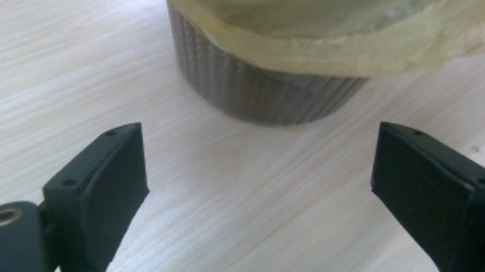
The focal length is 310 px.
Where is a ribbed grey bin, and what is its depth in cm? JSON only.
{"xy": [269, 97], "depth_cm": 20.4}
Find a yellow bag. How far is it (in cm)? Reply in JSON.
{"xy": [325, 13], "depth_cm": 13.1}
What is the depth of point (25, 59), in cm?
24.5
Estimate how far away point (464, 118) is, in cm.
26.3
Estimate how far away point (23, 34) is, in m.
0.256
